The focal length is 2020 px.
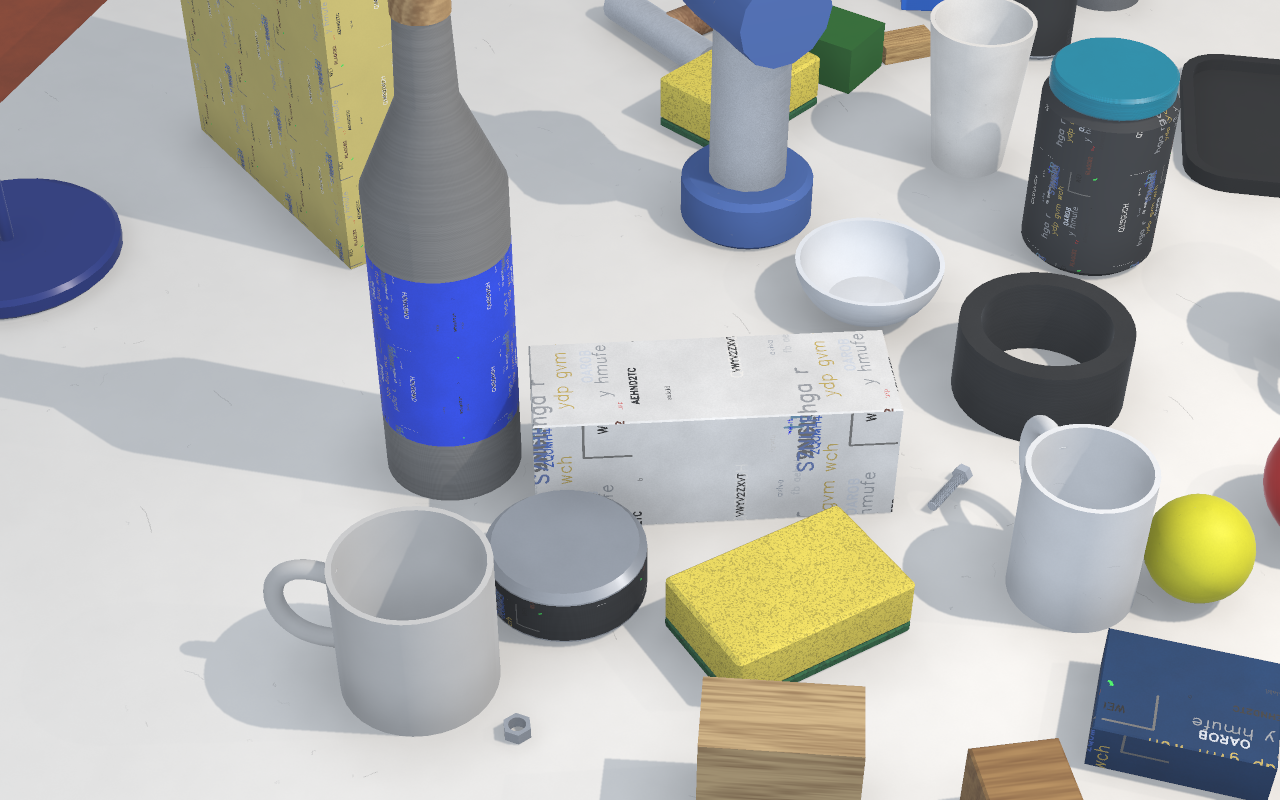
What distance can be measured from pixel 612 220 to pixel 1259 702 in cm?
54.2

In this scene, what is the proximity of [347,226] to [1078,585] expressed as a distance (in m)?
0.51

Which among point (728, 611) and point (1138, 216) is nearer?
point (728, 611)

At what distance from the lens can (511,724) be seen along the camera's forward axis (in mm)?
991

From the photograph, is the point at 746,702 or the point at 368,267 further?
the point at 368,267

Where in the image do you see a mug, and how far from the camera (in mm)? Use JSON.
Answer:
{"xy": [1074, 544], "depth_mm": 1004}

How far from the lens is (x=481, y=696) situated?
3.263 feet

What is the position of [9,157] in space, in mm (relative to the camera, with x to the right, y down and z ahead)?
(-430, -166, 1379)

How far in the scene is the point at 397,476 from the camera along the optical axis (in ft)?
3.69

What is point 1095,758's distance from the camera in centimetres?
97.0

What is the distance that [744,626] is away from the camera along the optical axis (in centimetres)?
99.8

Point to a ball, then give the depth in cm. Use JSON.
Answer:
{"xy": [1200, 548], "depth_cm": 102.2}

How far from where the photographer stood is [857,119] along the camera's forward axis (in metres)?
1.42

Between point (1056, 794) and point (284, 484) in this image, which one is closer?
point (1056, 794)

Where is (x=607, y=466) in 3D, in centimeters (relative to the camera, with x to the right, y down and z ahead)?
(-1.7, 3.5, 107.3)

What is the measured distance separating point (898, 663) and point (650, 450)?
17.0cm

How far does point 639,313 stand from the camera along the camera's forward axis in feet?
4.09

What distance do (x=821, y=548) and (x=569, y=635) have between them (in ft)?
0.45

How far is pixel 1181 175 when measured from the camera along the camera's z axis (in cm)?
136.4
